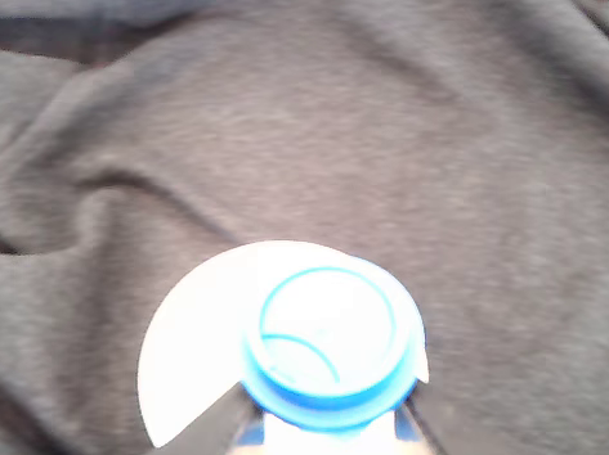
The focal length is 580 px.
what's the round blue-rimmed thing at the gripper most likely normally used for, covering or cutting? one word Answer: covering
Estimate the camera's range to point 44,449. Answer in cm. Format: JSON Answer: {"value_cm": 22.4}
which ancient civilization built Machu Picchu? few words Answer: the Inca
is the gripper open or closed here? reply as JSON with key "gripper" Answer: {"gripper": "closed"}
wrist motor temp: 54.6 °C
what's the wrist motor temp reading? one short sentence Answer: The wrist motor is at 54.6 °C.
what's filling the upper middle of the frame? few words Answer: rumpled grey-brown fabric
